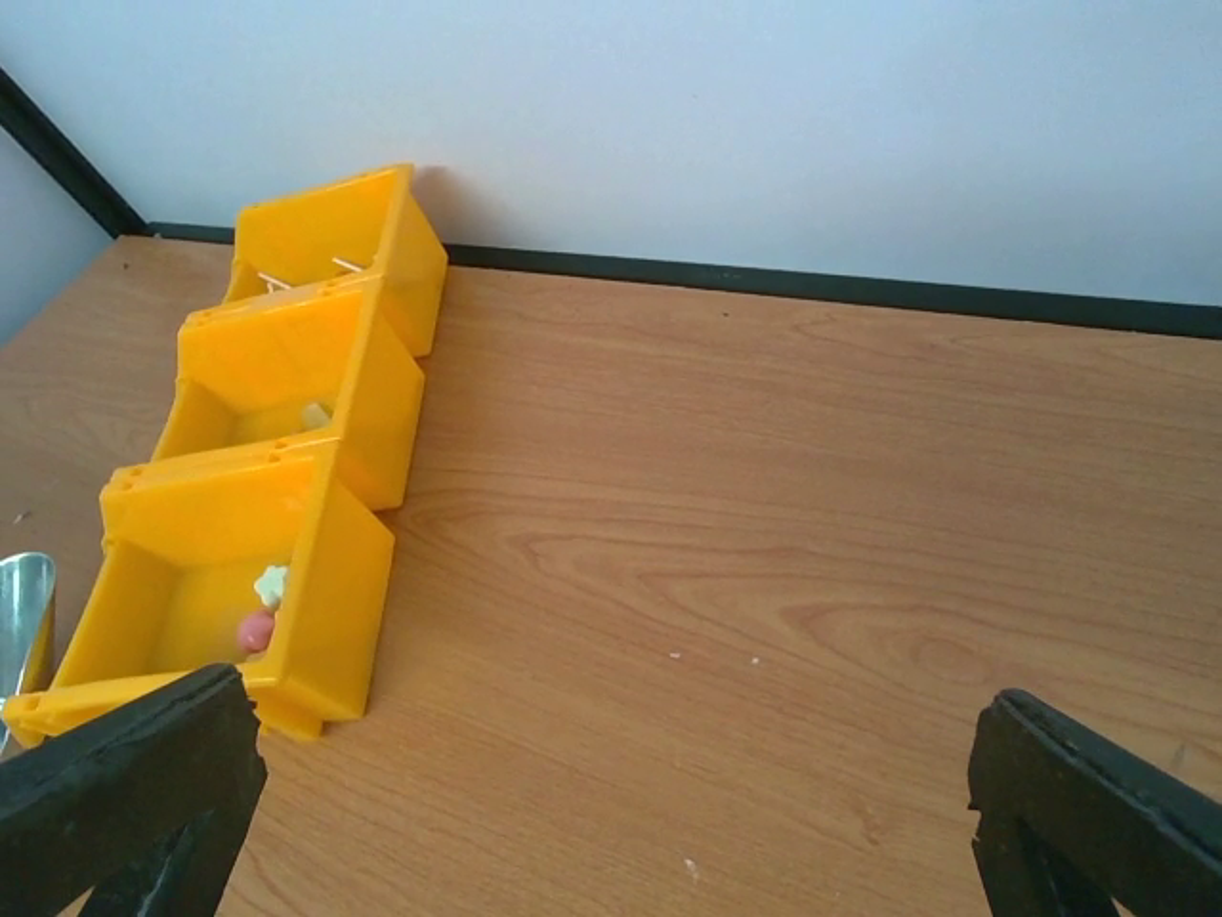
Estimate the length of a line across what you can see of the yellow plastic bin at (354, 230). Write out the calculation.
Actual size ≈ 15.7 cm
Edges: (238, 228), (446, 266)
Apparent size = sqrt((446 - 238)^2 + (266 - 228)^2) = 211 px
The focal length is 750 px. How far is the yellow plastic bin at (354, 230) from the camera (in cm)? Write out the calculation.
Depth = focal length * actual size / apparent size = 750 * 15.7 / 211 = 55.8 cm
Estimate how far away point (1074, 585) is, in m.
0.303
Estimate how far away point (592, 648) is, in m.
0.345
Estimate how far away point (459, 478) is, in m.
0.429
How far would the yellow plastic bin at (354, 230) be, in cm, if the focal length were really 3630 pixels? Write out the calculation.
Depth = focal length * actual size / apparent size = 3630 * 15.7 / 211 = 270.1 cm
